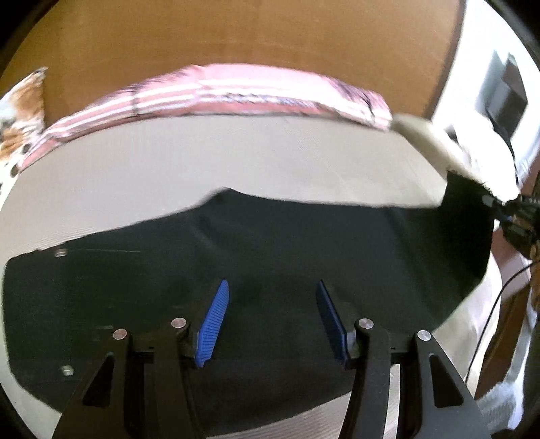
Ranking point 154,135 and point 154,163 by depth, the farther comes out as point 154,135.
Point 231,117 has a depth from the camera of 38 cm.
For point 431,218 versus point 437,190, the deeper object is point 437,190.
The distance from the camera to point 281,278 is 19 cm.
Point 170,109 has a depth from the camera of 34 cm.
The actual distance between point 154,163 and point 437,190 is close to 60 cm.
